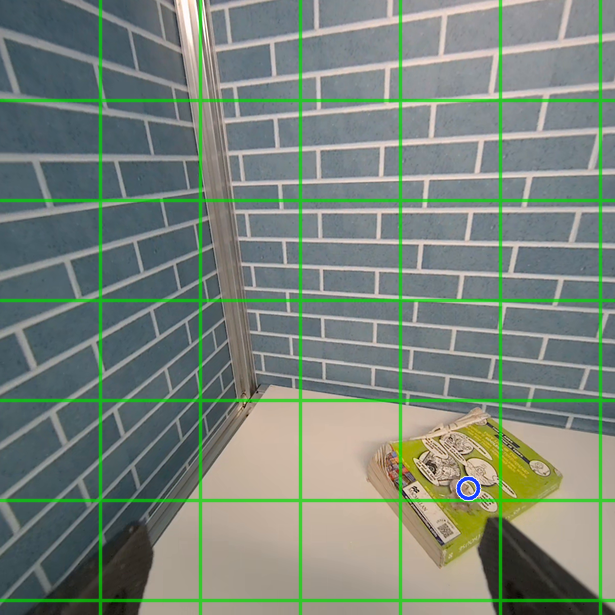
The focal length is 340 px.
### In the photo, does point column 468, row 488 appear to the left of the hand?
No

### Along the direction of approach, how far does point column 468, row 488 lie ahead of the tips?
20.8 centimetres

